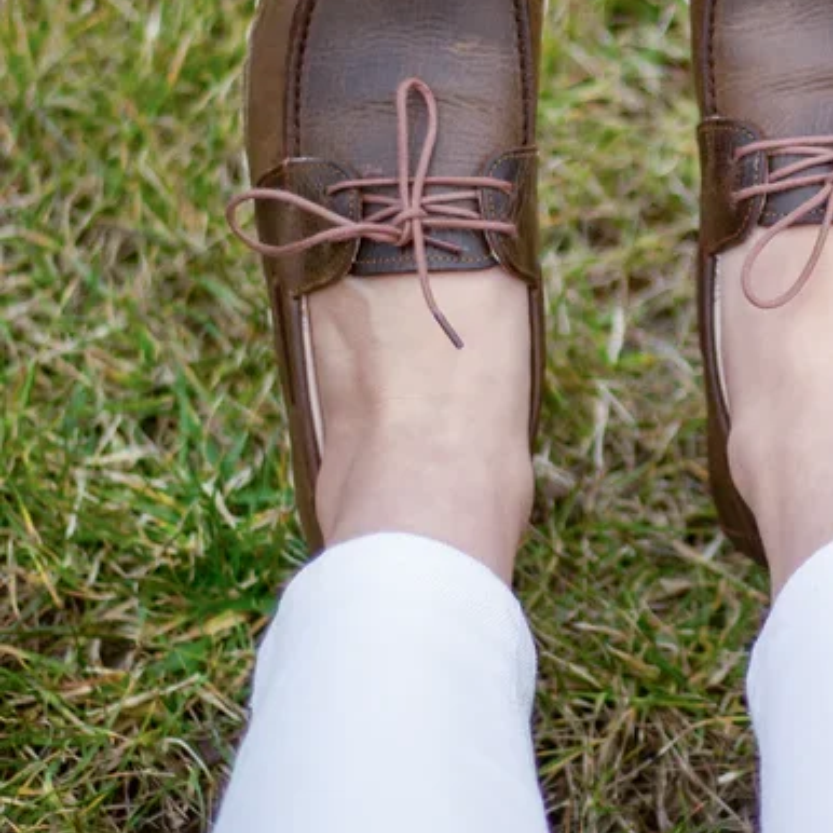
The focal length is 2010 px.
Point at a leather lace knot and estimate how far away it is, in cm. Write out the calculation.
Position in the image: (393, 203)
Opposite edges: (229, 225), (512, 188)
Size in pixels = √((512 − 229)² + (225 − 188)²) = 285 px
Actual size ≈ 10.0 cm
Distance = focal length × actual size / size in pixels = 2010 × 10.0 / 285 = 70.5 cm
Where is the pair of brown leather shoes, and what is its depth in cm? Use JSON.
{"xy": [462, 80], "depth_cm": 72.6}
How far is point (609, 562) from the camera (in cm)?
73.3
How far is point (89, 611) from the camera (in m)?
0.723
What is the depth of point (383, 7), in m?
0.727
